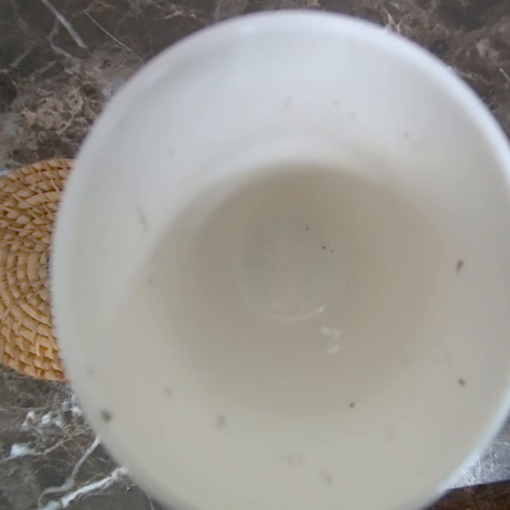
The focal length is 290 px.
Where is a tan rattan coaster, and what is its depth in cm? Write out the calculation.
Position in the image: (4, 241)
Endpoints: (7, 365), (13, 171)
Size in the image = √((13 − 7)² + (365 − 171)²) = 194 px
Physical size ≈ 9.3 cm
Distance = focal length × physical size ÷ size in the image = 290 × 9.3 ÷ 194 = 13.9 cm
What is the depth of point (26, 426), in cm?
14.9
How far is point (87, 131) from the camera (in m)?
0.154
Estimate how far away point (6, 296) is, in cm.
14.5
